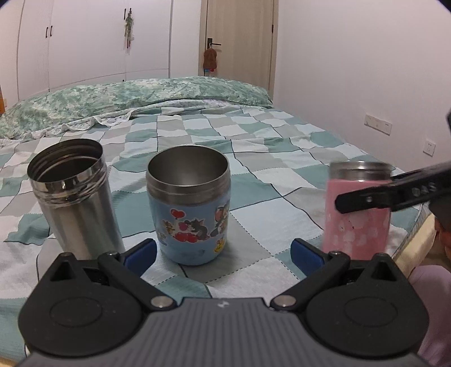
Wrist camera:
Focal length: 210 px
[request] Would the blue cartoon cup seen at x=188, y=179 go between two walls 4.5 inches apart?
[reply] yes
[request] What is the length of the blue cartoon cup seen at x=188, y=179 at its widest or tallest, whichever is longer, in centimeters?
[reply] approx. 13.0 centimeters
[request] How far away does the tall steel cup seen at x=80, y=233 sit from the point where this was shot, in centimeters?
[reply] approx. 12.9 centimeters
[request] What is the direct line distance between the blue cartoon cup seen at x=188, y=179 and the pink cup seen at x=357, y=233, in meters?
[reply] approx. 0.189 meters
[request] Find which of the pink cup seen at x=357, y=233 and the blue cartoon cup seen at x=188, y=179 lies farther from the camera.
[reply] the blue cartoon cup
